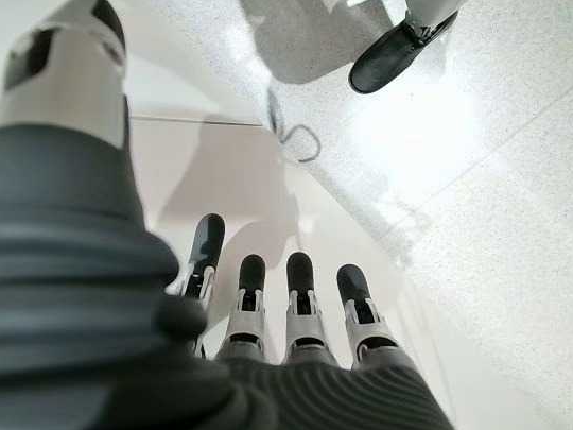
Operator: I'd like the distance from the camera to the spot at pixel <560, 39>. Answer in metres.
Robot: 0.537 metres
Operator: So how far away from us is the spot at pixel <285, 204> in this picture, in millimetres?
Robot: 307 millimetres
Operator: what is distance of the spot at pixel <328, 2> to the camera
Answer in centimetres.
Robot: 54.9 centimetres
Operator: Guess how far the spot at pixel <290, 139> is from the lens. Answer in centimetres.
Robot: 60.7 centimetres
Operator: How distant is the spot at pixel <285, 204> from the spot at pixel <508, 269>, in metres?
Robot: 0.514 metres
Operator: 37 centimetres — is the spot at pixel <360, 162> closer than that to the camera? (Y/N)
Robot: N
